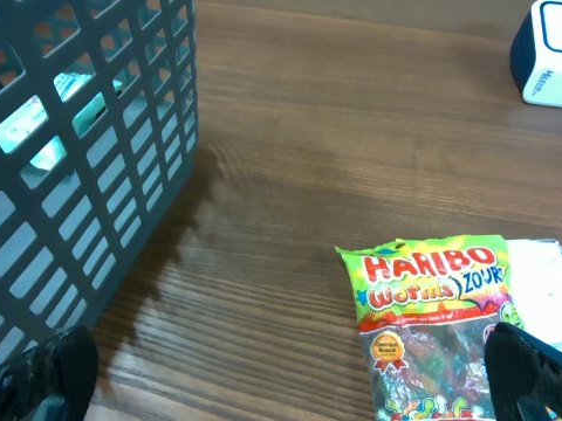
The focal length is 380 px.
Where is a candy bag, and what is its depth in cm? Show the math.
Location: (431, 282)
Endpoints: (362, 342), (517, 318)
Apparent span = sqrt((517 - 362)^2 + (342 - 318)^2) = 157 px
True span ≈ 11.4 cm
Depth = focal length * true span / apparent span = 380 * 11.4 / 157 = 27.6 cm
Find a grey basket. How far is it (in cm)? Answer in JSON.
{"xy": [33, 234], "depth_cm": 18.6}
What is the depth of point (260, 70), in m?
0.53
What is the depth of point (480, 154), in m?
0.44
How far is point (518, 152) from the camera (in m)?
0.44
